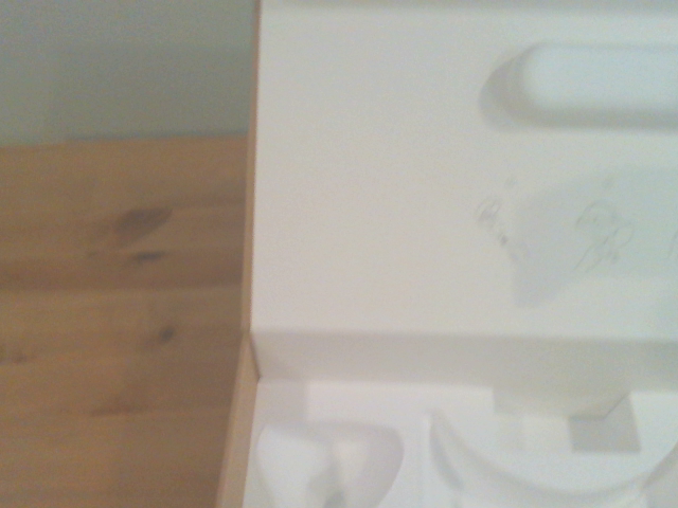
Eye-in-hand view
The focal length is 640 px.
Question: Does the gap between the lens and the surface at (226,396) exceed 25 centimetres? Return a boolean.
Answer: True

